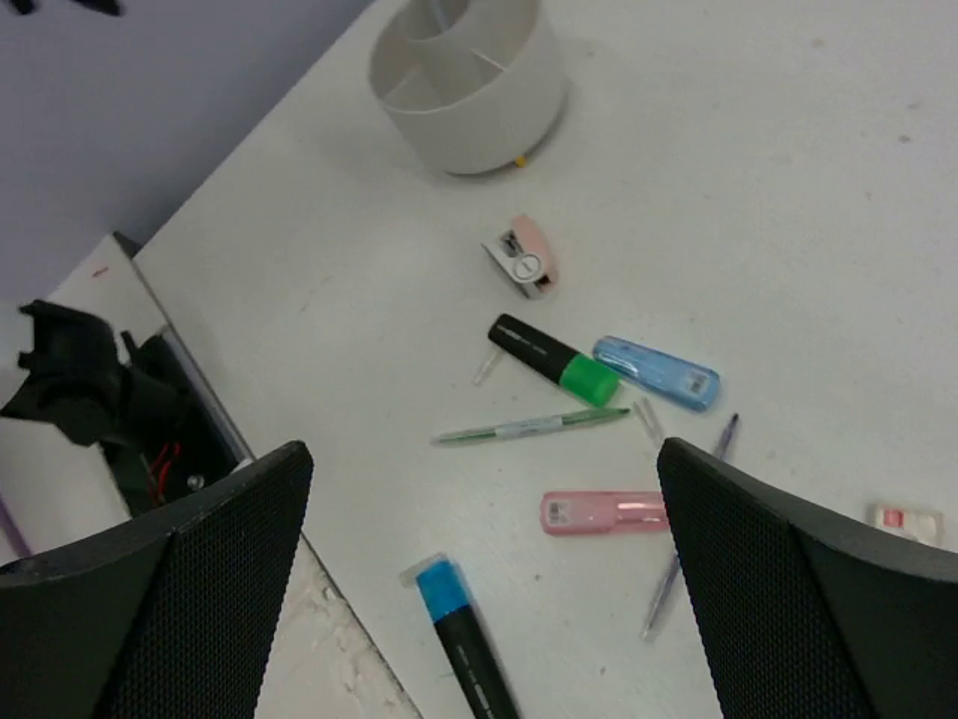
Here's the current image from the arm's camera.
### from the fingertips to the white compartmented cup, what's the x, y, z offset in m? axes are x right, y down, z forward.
[-0.016, -0.241, 0.296]

